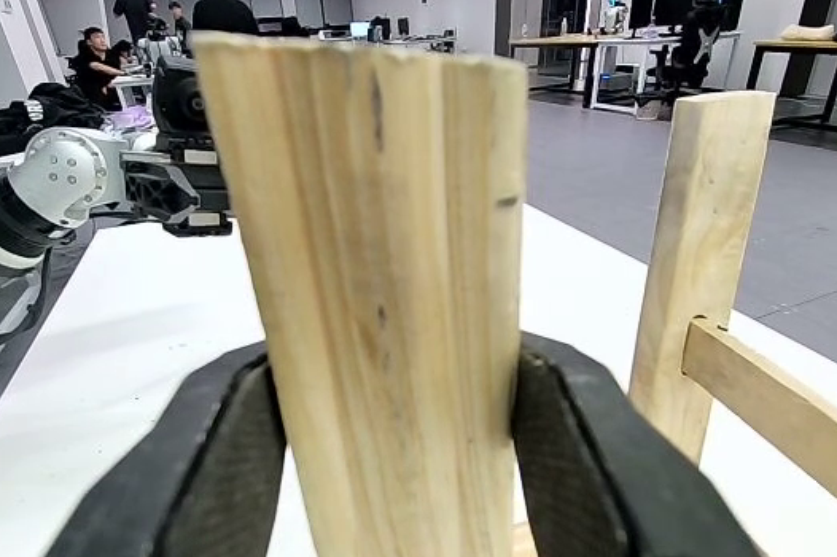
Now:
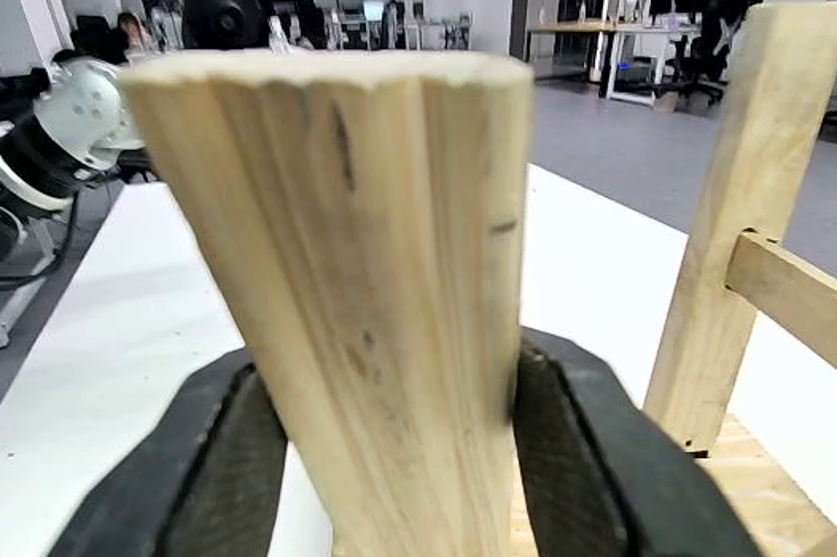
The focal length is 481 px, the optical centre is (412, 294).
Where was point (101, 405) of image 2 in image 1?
[56, 478]
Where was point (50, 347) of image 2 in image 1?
[11, 414]
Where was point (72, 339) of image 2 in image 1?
[33, 404]
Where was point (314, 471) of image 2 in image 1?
on the gripper
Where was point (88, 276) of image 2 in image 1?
[57, 327]
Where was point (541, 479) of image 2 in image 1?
on the gripper
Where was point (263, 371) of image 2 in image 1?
on the gripper
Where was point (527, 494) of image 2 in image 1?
on the gripper
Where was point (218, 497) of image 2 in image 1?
on the gripper
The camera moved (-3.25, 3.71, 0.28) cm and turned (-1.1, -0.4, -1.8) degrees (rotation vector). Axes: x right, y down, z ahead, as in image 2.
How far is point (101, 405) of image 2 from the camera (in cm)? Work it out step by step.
Match in image 1: (56, 478)
Lens distortion: small
With the camera's turn undone = (56, 478) rotated by (1.1, 0.4, 1.8) degrees = (58, 456)
Parallax in y = 456 - 405 = 51 px
Pixels from centre = 456 - 294 = 162 px
Depth = (focal length · move down - pixels from centre · move ahead) / parallax = (481 · 3.71 - 162 · 0.28) / 51 = (1784.51 - 45.36) / 51 = 1739.15 / 51 = 34.1 cm
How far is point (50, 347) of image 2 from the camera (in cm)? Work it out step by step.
Match in image 1: (11, 414)
Lens distortion: small
With the camera's turn undone = (11, 414) rotated by (1.1, 0.4, 1.8) degrees = (15, 391)
Parallax in y = 391 - 347 = 44 px
Pixels from centre = 391 - 294 = 97 px
Depth = (focal length · move down - pixels from centre · move ahead) / parallax = (481 · 3.71 - 97 · 0.28) / 44 = (1784.51 - 27.16) / 44 = 1757.35 / 44 = 39.9 cm
